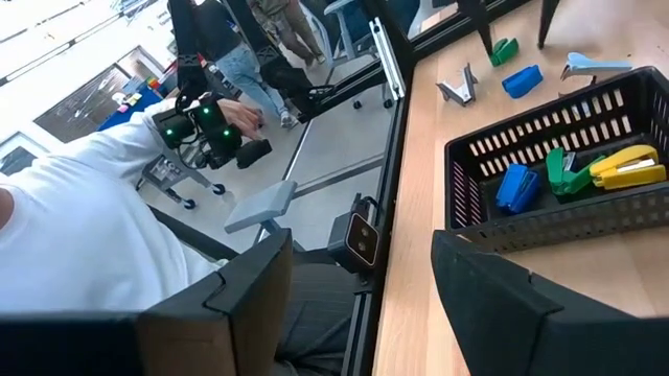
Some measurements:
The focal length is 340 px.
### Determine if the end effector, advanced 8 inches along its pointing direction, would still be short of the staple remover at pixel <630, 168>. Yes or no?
No.

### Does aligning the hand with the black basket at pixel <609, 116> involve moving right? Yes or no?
Yes.

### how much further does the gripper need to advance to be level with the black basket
6.5 inches.

